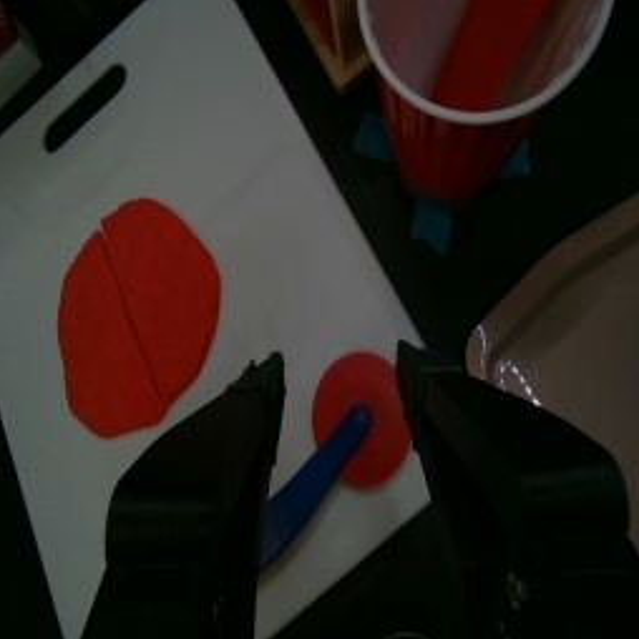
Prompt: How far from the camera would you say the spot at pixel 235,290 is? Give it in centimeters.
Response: 26.5 centimeters

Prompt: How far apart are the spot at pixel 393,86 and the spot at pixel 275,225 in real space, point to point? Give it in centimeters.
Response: 12.8 centimeters

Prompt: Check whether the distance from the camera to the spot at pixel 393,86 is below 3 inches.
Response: No

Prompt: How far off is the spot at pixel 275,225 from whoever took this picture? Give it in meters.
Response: 0.268 meters

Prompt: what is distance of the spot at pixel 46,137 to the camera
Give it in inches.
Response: 12.6 inches

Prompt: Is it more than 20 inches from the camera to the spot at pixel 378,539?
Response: No

